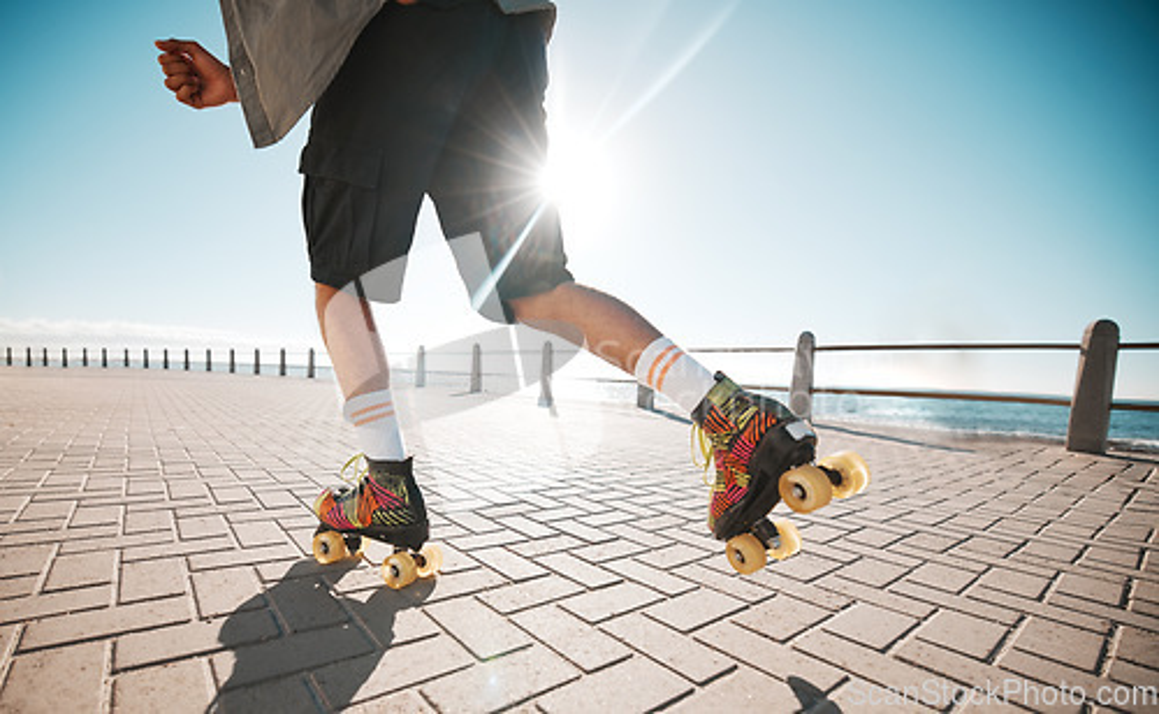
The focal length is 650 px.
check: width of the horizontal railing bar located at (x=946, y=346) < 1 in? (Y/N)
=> N.
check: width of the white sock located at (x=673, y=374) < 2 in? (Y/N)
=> N.
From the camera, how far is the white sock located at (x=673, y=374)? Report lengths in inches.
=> 42.9
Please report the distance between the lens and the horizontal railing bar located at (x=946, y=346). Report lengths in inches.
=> 161.9
